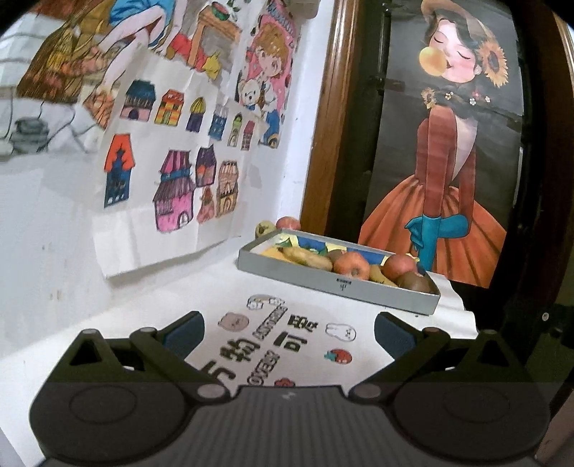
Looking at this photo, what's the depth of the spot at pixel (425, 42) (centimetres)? 67.9 cm
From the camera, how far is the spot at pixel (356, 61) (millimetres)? 677 mm
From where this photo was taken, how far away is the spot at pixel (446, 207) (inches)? 32.3 in
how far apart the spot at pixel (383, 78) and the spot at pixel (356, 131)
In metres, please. 0.241 m
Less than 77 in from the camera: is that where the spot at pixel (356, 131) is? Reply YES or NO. YES
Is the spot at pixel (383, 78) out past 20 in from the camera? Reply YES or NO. YES
